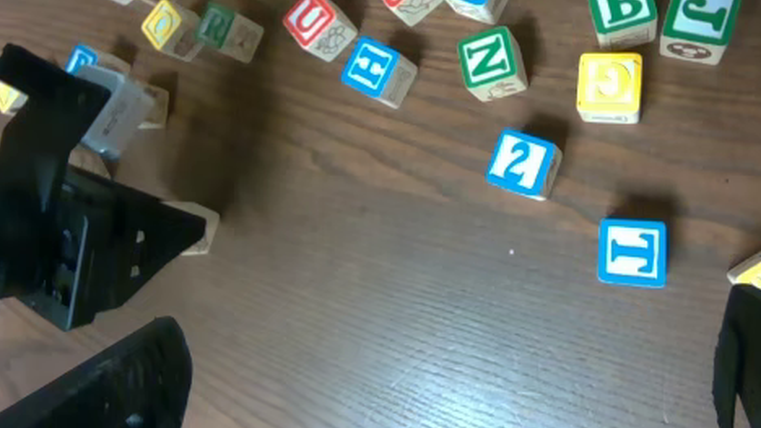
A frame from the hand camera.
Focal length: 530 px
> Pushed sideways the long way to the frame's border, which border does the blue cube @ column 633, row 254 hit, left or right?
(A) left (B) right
A
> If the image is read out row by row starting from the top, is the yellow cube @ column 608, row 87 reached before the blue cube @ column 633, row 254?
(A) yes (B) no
A
